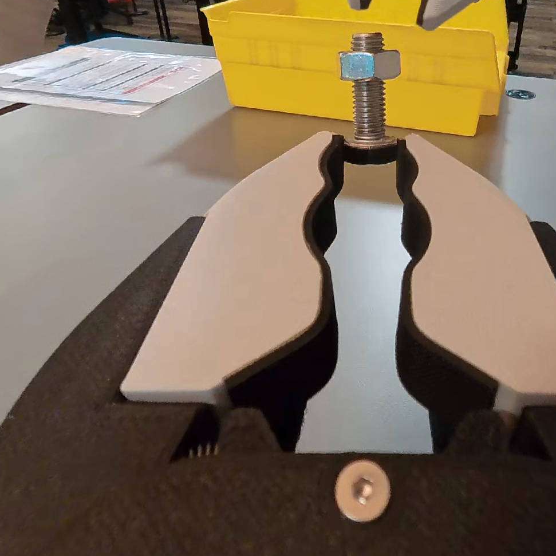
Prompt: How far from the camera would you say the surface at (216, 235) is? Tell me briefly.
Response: 9.6 centimetres.

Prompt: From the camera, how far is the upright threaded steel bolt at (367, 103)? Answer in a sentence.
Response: It's about 11.7 centimetres away.

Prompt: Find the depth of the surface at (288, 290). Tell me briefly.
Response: Approximately 8.3 centimetres.

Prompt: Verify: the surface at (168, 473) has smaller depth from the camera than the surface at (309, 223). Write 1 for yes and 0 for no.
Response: 1

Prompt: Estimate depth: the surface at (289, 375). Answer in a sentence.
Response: The depth is 7.5 centimetres.

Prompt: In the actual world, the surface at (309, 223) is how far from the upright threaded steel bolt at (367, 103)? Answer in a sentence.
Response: The distance is about 4.6 centimetres.

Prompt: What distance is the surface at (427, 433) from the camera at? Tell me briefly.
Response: Maybe 20.0 centimetres.

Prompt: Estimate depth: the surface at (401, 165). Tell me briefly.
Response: Roughly 11.6 centimetres.

